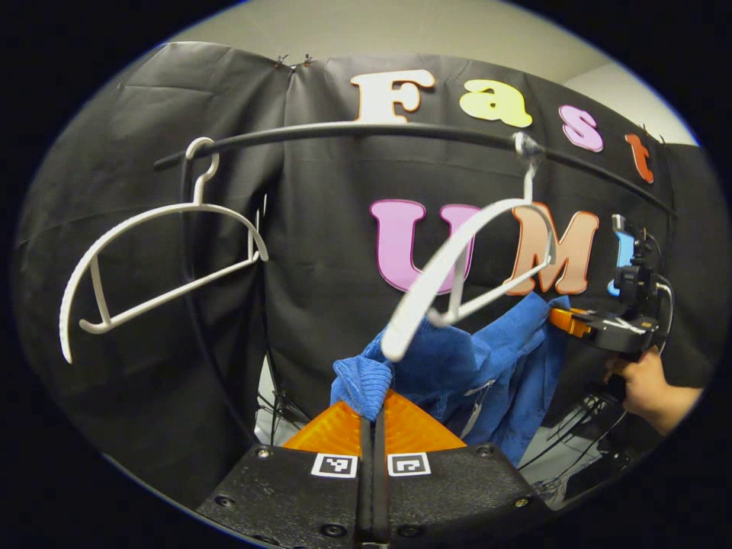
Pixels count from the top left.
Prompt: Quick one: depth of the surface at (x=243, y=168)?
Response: The z-distance from the camera to the surface at (x=243, y=168) is 21.1 in.

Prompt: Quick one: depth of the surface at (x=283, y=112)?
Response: The z-distance from the camera to the surface at (x=283, y=112) is 23.8 in.

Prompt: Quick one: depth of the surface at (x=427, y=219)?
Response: The z-distance from the camera to the surface at (x=427, y=219) is 24.3 in.

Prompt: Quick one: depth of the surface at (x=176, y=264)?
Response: The z-distance from the camera to the surface at (x=176, y=264) is 16.1 in.

